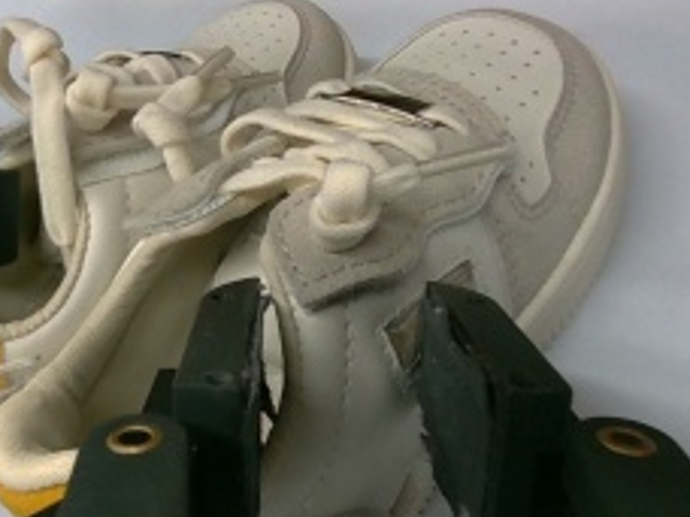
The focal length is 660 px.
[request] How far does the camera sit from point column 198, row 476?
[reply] 0.071 m
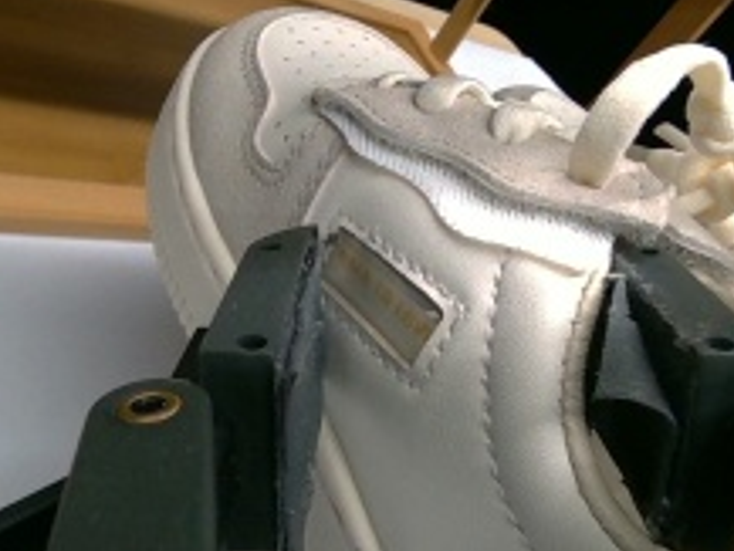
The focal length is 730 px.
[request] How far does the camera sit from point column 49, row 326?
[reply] 0.233 m
